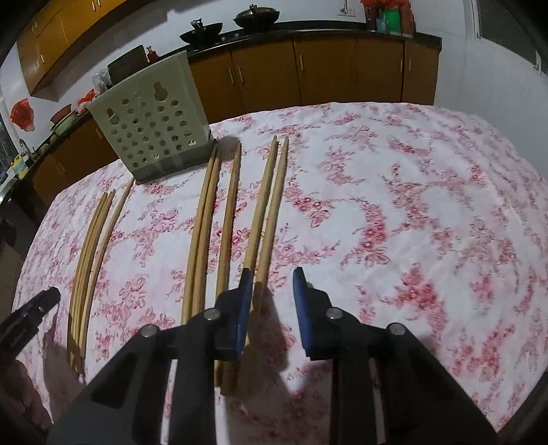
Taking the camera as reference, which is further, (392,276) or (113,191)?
(113,191)

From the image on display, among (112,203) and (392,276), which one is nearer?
(392,276)

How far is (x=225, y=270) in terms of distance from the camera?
15.3 centimetres

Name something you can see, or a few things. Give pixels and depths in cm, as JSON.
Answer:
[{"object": "tablecloth", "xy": [393, 212], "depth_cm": 16.4}, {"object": "perforated holder", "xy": [150, 136], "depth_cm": 21.3}]

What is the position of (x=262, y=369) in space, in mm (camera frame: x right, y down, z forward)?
(-6, 91, 108)

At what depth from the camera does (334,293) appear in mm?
132

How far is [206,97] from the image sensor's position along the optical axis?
115.4cm

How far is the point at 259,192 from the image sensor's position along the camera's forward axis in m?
0.200

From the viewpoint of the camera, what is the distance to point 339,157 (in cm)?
22.3

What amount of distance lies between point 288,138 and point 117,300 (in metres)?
0.272

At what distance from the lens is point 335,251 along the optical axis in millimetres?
152

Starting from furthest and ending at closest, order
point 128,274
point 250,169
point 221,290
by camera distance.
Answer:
point 250,169 → point 128,274 → point 221,290

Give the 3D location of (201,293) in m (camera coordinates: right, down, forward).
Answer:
(-0.053, 0.052, 0.144)

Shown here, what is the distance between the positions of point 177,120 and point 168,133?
0.070ft

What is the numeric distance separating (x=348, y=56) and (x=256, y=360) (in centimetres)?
153.8

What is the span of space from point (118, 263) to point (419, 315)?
0.274 meters

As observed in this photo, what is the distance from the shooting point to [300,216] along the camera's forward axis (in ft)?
0.584

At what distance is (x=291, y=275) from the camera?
0.480ft
